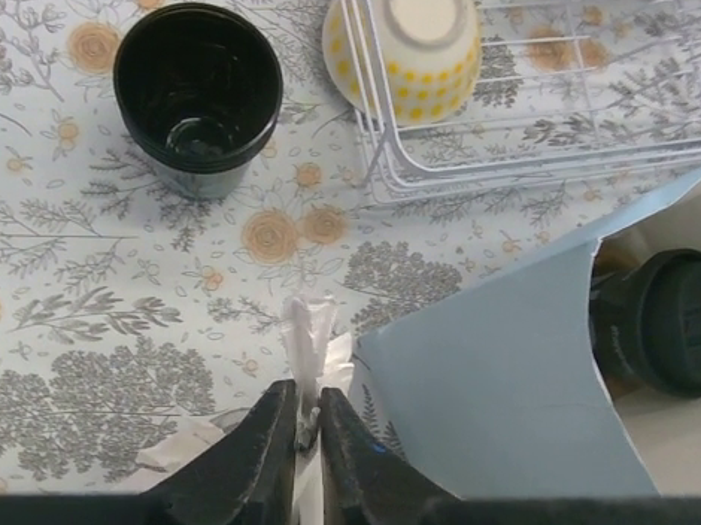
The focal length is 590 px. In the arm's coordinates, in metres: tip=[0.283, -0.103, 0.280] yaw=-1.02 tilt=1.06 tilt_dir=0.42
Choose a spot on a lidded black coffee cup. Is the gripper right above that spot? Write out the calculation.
Lidded black coffee cup: pixel (671, 324)
Where the gripper would land: (305, 399)
Gap right in the picture ≈ 0.233 m
Gap up in the picture ≈ 0.051 m
Picture right, in the arm's axes = (cos(yaw), sin(yaw)) = (cos(-1.02), sin(-1.02)) = (0.523, -0.852)
Picture up, in the arm's axes = (-sin(yaw), cos(yaw)) = (0.852, 0.523)
Move = gap right × picture right + gap up × picture up = 0.233 × (0.523, -0.852) + 0.051 × (0.852, 0.523) = (0.165, -0.172) m
Target = tip + move = (0.283, -0.103) + (0.165, -0.172) = (0.448, -0.275) m
Length of the move = √(0.165² + (-0.172)²) = 0.238 m
Lined up (within 0.02 m)? 0.238 ≥ 0.02, so no
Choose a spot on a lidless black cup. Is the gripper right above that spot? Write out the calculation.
Lidless black cup: pixel (199, 93)
Where the gripper would land: (305, 399)
Gap right in the picture ≈ -0.029 m
Gap up in the picture ≈ 0.203 m
Picture right, in the arm's axes = (cos(yaw), sin(yaw)) = (cos(-1.02), sin(-1.02)) = (0.523, -0.852)
Picture up, in the arm's axes = (-sin(yaw), cos(yaw)) = (0.852, 0.523)
Move = gap right × picture right + gap up × picture up = -0.029 × (0.523, -0.852) + 0.203 × (0.852, 0.523) = (0.158, 0.131) m
Target = tip + move = (0.283, -0.103) + (0.158, 0.131) = (0.441, 0.028) m
Length of the move = √(0.158² + 0.131²) = 0.205 m
Lined up (within 0.02 m)? 0.205 ≥ 0.02, so no
